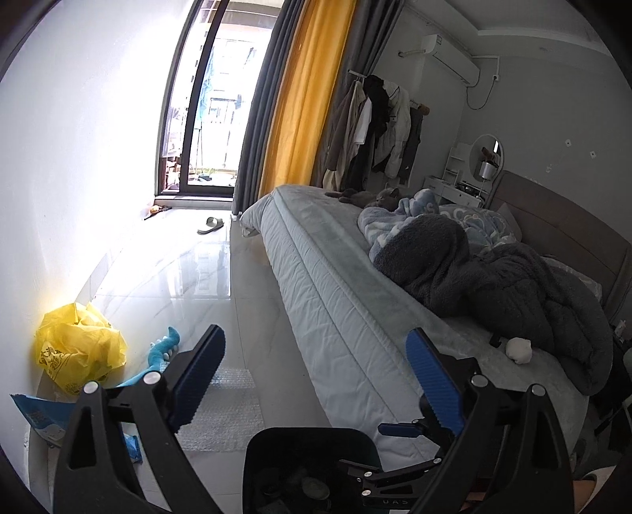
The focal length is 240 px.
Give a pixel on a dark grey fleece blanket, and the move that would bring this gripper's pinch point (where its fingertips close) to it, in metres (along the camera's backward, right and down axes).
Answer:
[494, 285], offset (-0.273, 0.376, 0.013)

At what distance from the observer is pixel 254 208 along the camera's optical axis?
1.23 meters

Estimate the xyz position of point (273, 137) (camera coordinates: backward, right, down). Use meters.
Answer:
(-1.618, -0.305, -0.921)

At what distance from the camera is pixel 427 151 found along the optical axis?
7.256 ft

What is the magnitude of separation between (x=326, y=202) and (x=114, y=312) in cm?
101.6

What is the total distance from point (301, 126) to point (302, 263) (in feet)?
4.73

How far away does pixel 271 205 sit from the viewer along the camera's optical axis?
110.8 cm

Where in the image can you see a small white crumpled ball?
[520, 350]

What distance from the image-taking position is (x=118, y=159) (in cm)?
89.2

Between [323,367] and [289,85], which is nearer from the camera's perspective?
[323,367]

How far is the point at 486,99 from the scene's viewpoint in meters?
1.70

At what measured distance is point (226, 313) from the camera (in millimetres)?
919

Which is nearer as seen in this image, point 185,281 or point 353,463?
point 353,463

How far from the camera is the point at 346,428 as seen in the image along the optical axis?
346 millimetres

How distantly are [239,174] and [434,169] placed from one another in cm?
205.1

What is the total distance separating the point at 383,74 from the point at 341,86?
56.1 centimetres

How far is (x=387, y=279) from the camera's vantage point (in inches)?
19.91

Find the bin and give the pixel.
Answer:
(312, 467)

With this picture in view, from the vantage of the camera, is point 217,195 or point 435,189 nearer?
point 217,195

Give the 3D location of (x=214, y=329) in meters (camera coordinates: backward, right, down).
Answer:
(-0.105, -0.047, 0.032)
